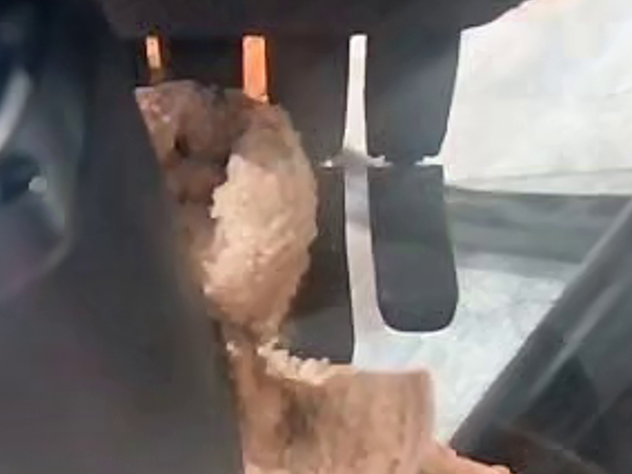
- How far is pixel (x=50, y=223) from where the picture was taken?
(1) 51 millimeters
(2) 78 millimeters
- 1
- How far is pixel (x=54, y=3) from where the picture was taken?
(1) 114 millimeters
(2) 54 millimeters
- 2
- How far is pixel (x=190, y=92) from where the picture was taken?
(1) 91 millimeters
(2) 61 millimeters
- 1
